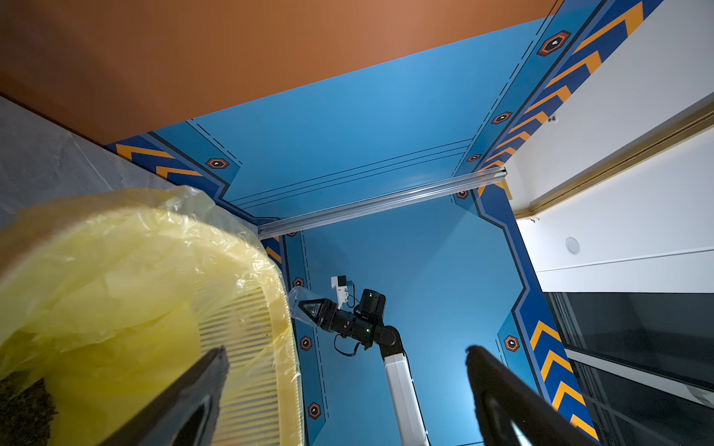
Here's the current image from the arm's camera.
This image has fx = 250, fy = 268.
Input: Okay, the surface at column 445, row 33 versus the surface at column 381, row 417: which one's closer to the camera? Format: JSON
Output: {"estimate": "surface at column 445, row 33"}
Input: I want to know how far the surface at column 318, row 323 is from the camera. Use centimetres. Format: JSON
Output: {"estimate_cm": 66.1}
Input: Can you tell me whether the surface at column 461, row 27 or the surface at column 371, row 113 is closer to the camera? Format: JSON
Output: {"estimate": "surface at column 461, row 27"}
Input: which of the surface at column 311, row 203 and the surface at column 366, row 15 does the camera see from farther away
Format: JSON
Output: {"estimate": "surface at column 311, row 203"}
